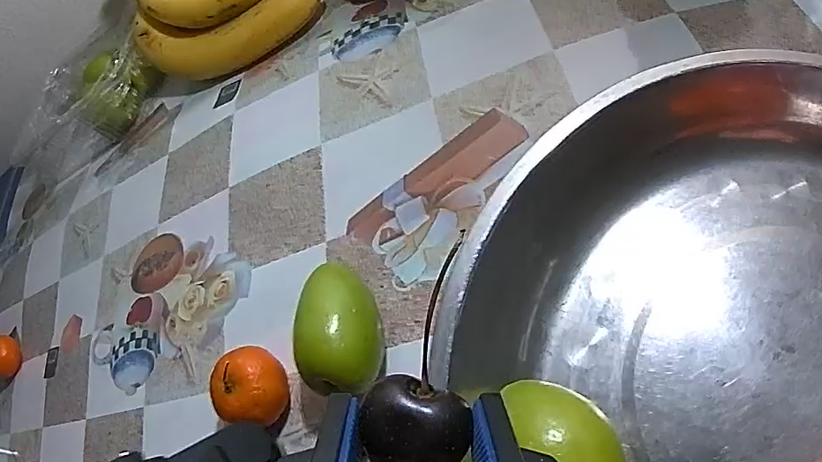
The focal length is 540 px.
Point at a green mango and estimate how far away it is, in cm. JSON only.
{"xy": [340, 347], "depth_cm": 19.7}
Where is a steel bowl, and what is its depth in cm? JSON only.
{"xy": [668, 264], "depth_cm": 18.4}
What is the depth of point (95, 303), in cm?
34.3
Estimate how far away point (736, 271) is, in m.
0.171
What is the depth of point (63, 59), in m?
0.477
